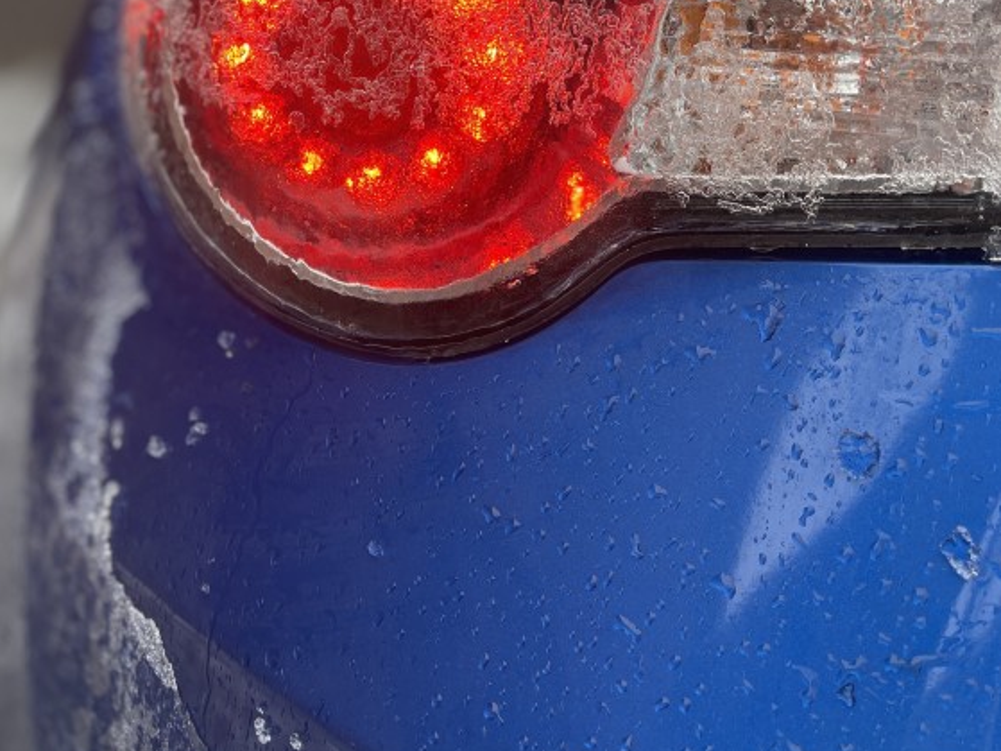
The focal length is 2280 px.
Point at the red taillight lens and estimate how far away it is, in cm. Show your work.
Location: (407, 74)
Endpoints: (153, 92), (643, 56)
Size in the image = sqrt((643 - 153)**2 + (92 - 56)**2) = 491 px
Physical size ~ 18.0 cm
Distance = focal length * physical size / size in the image = 2280 * 18.0 / 491 = 83.6 cm
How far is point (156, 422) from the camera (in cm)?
84.7
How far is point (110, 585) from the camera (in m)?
0.850
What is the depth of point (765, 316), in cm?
82.6
